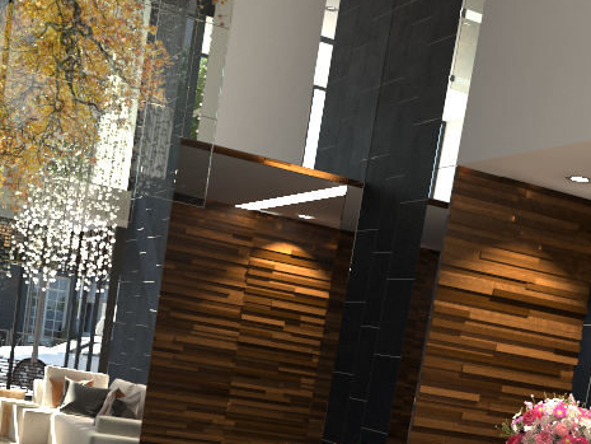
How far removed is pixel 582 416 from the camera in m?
7.08

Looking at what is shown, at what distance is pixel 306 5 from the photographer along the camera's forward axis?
895 cm

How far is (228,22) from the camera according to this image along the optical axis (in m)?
7.70

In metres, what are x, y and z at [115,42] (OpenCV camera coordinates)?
(-1.12, -1.06, 7.39)

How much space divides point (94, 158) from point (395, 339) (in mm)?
2463

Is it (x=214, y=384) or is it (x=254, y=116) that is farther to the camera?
(x=214, y=384)

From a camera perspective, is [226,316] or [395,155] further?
[226,316]

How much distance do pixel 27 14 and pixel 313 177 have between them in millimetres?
2861

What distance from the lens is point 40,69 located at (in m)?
7.19

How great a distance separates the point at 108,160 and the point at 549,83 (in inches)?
108

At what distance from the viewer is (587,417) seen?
7.15 metres

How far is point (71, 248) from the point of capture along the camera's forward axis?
26.6 feet

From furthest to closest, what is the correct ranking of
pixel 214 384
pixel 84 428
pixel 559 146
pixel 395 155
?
pixel 214 384, pixel 395 155, pixel 84 428, pixel 559 146

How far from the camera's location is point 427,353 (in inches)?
303

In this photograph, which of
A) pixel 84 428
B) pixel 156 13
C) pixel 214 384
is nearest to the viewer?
pixel 156 13

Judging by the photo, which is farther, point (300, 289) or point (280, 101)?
point (300, 289)

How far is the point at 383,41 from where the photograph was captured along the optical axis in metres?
9.20

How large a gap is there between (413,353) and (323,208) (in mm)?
3285

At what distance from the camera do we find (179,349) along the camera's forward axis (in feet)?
37.5

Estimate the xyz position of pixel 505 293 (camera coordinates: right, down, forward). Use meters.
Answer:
(1.48, 0.50, 7.93)

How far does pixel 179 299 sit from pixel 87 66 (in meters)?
4.49

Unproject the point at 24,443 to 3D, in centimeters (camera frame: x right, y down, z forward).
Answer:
(-198, 157, 789)

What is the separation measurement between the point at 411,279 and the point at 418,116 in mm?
1208
